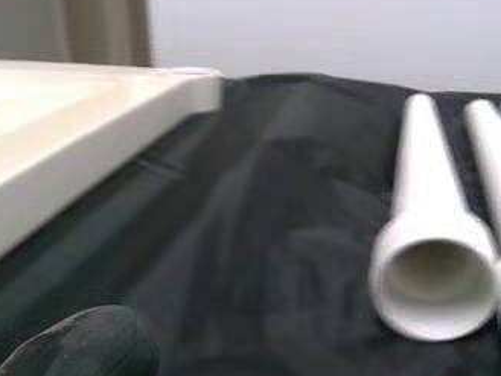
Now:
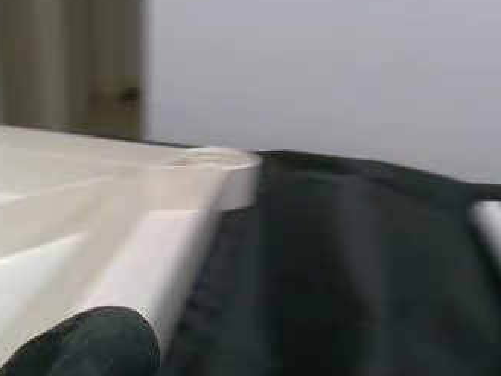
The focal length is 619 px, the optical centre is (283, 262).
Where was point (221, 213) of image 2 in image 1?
[189, 113]
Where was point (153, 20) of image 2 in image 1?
out of view
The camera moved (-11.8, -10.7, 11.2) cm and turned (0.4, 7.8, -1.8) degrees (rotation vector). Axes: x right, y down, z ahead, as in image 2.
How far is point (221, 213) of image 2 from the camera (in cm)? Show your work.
In image 1: (189, 113)
Lens distortion: small
Without the rotation = (189, 113) rotated by (-0.4, -7.8, 1.8) degrees = (106, 109)
Disparity in x = 106 - 221 = -115 px
Pixels from centre = 106 - 283 = -177 px
Depth = (focal length * move right - pixels from centre * move ahead) / disparity = (619 * (-11.8) - (-177) * 11.2) / (-115) = (-7304.2 - (-1982.4)) / (-115) = -5321.8 / (-115) = 46.3 cm
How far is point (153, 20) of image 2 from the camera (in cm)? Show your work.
In image 1: out of view, so can't triangulate
Depth by eye: about 59.9 cm
